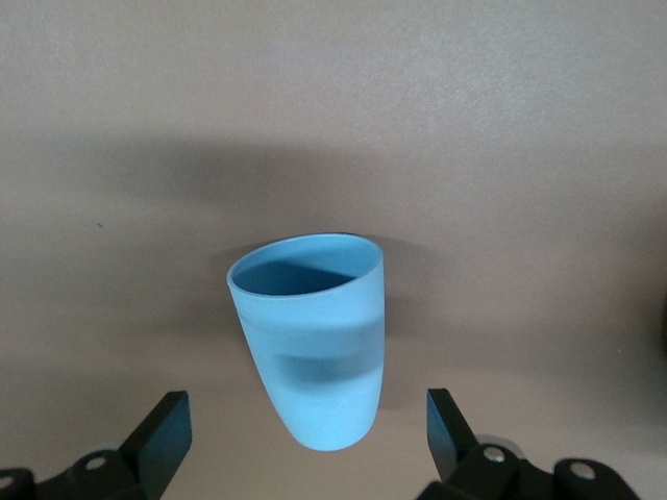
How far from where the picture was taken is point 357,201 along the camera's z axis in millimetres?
226

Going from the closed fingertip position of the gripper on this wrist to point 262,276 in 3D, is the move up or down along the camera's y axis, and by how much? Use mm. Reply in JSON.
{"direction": "up", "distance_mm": 45}

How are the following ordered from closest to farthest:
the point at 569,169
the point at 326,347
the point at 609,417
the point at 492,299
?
the point at 326,347
the point at 569,169
the point at 492,299
the point at 609,417

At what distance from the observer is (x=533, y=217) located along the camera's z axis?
0.23 metres

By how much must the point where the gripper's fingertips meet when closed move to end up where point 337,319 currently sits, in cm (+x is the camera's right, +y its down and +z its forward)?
(1.1, -2.8, 2.8)

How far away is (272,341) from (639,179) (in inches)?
8.45

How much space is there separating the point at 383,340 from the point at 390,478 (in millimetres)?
132

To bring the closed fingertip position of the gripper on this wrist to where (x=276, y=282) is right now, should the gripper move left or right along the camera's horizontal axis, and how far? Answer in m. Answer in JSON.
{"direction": "left", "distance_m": 0.025}

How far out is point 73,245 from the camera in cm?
23.9

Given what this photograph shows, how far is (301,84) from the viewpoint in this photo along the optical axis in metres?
0.21

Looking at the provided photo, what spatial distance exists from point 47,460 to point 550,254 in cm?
37.2

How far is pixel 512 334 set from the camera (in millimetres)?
250

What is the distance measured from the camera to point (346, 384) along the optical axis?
0.21 meters

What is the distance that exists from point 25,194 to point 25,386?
136mm

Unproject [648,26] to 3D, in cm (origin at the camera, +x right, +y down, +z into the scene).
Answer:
(15.2, -11.0, 19.5)

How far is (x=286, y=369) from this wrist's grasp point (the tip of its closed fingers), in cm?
4.2

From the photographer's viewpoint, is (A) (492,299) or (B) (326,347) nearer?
(B) (326,347)

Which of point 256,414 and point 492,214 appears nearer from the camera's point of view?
point 492,214

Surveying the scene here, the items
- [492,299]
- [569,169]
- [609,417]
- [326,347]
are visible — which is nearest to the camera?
[326,347]

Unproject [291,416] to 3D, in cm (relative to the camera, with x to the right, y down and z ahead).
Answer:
(-2.5, 9.0, 22.0)

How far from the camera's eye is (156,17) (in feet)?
0.66

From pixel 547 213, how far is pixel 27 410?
0.36 meters

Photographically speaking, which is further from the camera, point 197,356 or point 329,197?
point 197,356

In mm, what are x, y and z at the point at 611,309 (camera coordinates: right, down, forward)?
(167, 35, 243)

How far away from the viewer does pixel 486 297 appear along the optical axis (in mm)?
242

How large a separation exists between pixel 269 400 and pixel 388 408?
0.262 ft

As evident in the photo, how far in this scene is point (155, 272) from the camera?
0.24 meters
